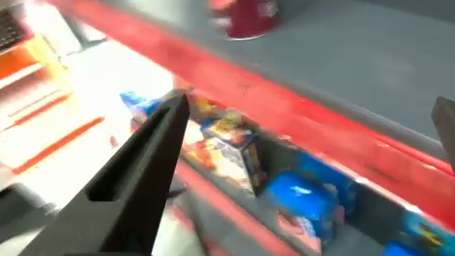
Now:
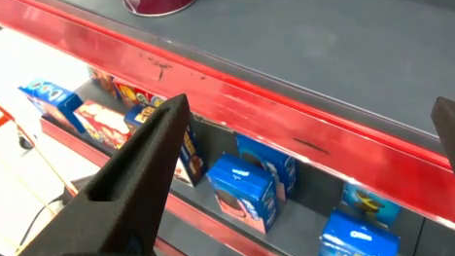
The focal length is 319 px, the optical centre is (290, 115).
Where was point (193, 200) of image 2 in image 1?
[254, 211]
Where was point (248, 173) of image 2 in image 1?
[309, 192]
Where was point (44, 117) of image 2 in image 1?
[134, 119]
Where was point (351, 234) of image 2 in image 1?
out of view
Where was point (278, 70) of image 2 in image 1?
[347, 94]
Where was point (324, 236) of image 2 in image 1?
out of view
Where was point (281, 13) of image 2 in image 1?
[354, 40]
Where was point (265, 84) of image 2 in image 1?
[334, 106]
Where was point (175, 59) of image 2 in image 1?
[254, 79]
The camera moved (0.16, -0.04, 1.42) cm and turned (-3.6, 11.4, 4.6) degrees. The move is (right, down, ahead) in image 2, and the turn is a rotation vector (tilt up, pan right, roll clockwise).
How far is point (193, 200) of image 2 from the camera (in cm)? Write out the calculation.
In image 1: (254, 211)
Lens distortion: small
With the camera's turn undone = (254, 211) rotated by (3.6, -11.4, -4.6) degrees = (196, 198)
Parallax in x = 196 − 193 = 3 px, too small to triangulate
Depth ≈ 61.2 cm
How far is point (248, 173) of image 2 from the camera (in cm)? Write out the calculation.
In image 1: (309, 192)
Lens distortion: small
With the camera's turn undone = (309, 192) rotated by (3.6, -11.4, -4.6) degrees = (251, 172)
Parallax in x = 251 − 248 = 3 px, too small to triangulate
Depth ≈ 49.1 cm
